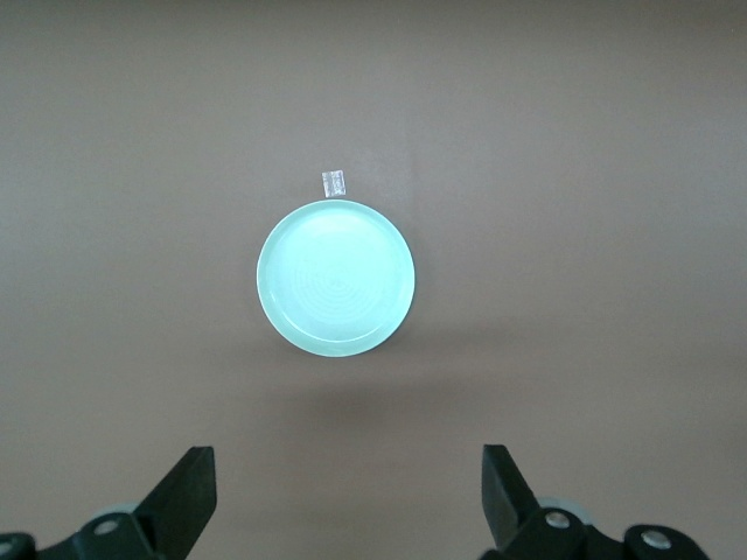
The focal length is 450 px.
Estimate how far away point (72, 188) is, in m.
0.534
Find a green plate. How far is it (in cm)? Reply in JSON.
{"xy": [335, 271], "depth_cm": 54.2}
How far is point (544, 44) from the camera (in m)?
0.518
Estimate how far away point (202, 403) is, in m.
0.558
